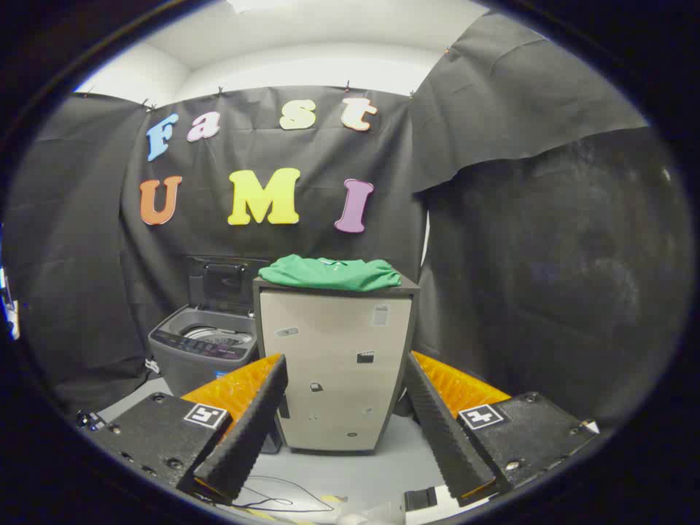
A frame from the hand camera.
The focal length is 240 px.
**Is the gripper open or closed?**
The gripper is open.

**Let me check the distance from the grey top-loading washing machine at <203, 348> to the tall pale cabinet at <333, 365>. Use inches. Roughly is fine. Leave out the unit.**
16

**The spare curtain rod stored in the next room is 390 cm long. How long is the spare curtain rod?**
390 cm

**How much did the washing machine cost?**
I can't tell the washing machine's price from the photo.

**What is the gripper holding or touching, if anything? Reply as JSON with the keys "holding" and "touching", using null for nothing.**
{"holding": null, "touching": null}

